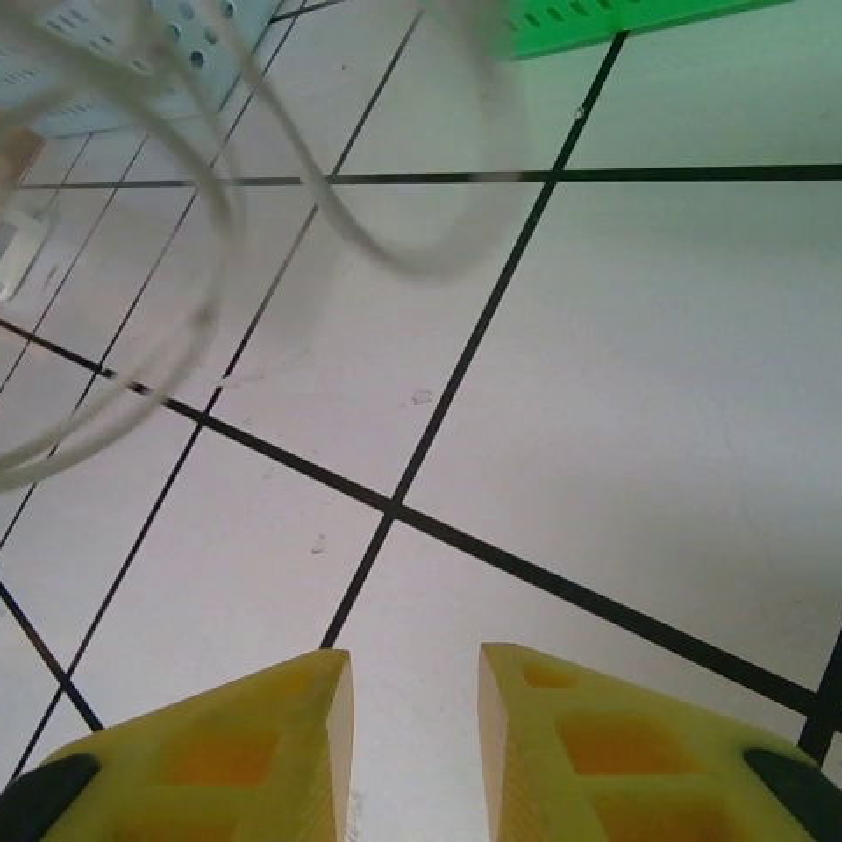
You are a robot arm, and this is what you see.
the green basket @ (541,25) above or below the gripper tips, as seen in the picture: above
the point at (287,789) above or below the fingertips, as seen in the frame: below
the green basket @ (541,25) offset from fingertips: 3.7 cm right; 8.7 cm up; 15.4 cm forward
